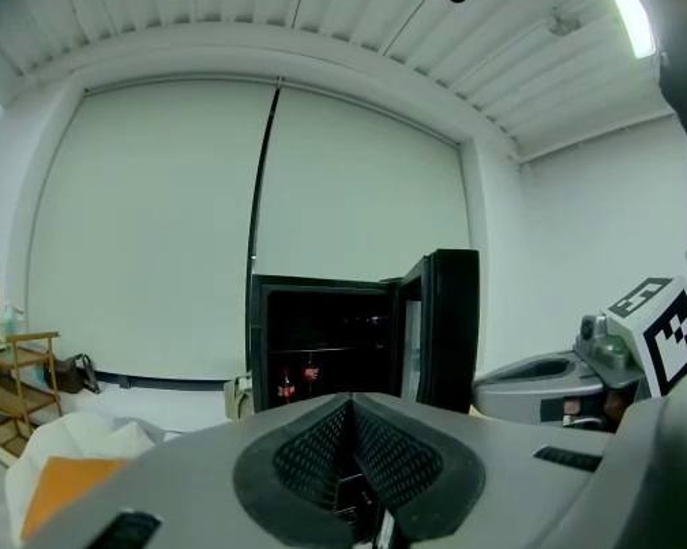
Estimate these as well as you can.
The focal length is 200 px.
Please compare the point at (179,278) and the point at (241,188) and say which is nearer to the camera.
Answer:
point at (179,278)
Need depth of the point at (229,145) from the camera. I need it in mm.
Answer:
1091
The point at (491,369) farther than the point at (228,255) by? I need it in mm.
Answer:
398
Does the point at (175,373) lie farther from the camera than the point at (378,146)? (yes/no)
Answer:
no
